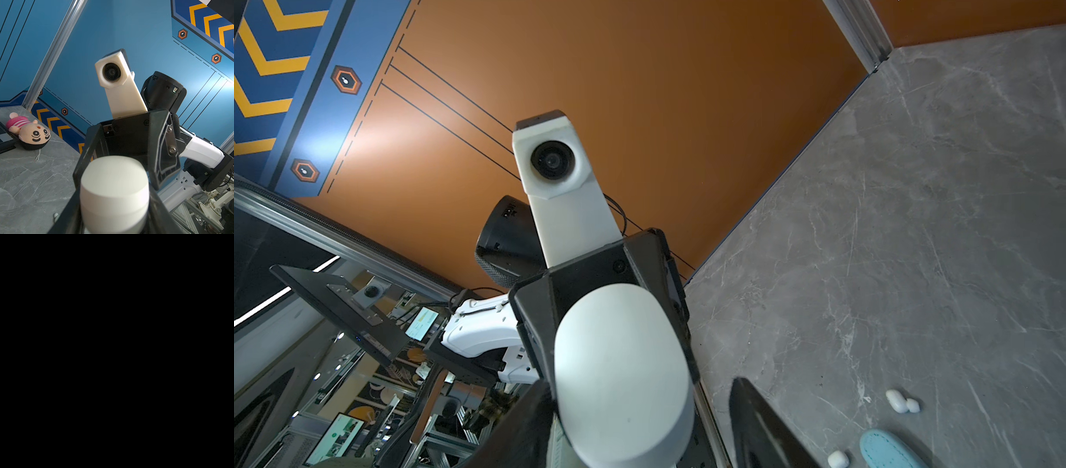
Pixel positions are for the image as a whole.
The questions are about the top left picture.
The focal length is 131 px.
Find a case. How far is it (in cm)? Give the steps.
Pixel: (114, 192)
Edges: (80, 194), (149, 194)
Apparent span = 149 - 80 = 69 px
Actual span ≈ 3.7 cm
Depth = focal length * actual span / apparent span = 131 * 3.7 / 69 = 7.0 cm
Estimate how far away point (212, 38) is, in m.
0.621
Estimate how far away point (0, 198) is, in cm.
36.3
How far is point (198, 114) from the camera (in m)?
0.677
